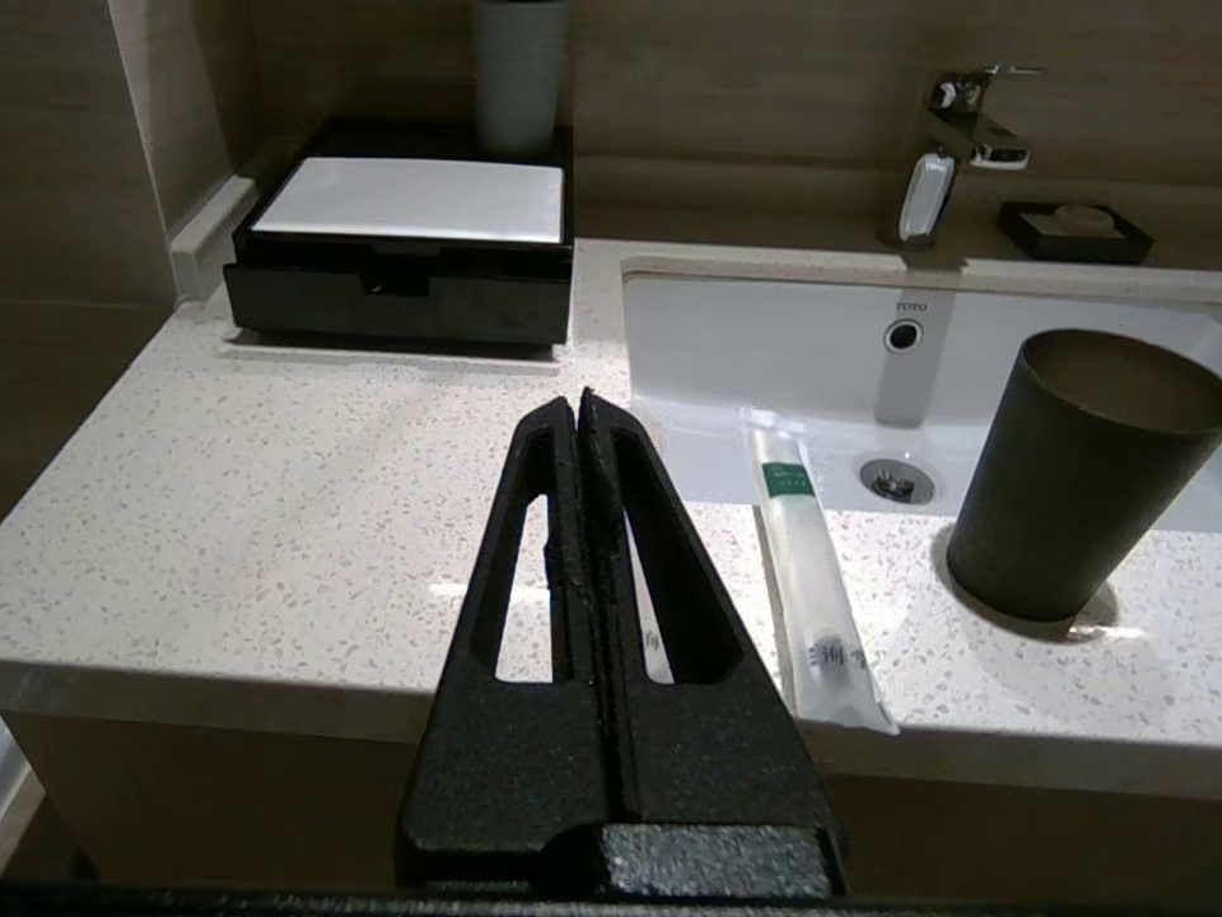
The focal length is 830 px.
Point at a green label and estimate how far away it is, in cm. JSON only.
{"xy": [788, 475], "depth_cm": 42.7}
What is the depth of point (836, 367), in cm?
69.8
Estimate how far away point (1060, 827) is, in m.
0.369
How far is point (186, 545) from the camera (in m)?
0.396
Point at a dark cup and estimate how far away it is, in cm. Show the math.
Location: (1071, 513)
Edge pixels: (960, 586), (1159, 348)
Size in the image = √((1159 − 960)² + (586 − 348)²) = 310 px
Real size ≈ 12.9 cm
Distance from the camera = focal length × real size / size in the image = 830 × 12.9 / 310 = 34.5 cm
